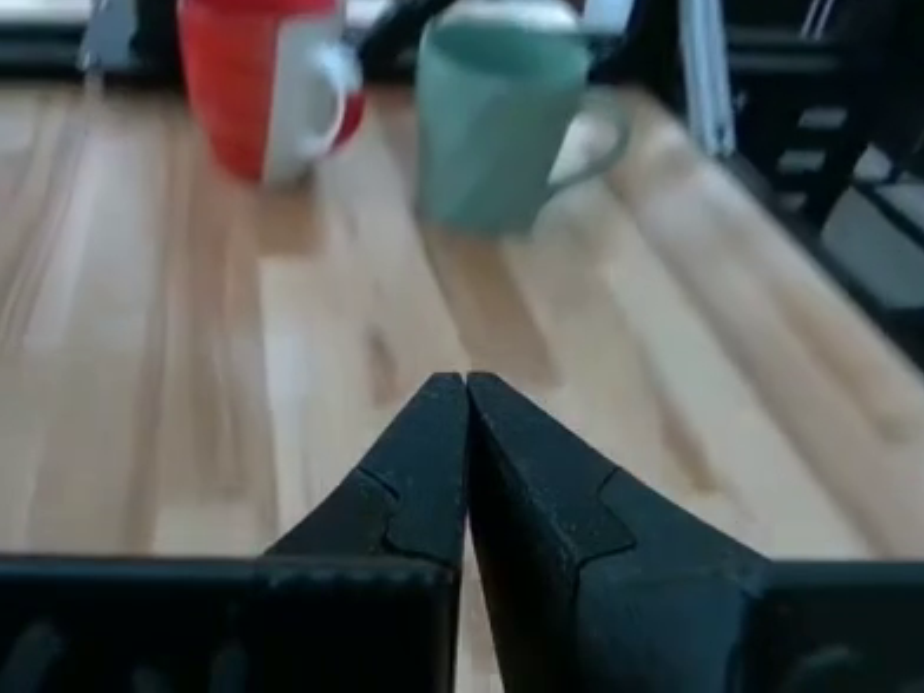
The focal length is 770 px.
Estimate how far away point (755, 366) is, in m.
0.368
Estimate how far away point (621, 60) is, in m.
0.596
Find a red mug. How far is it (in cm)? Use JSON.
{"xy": [267, 57], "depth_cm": 38.4}
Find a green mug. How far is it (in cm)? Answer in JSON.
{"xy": [503, 81], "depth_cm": 37.0}
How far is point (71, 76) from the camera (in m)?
0.520
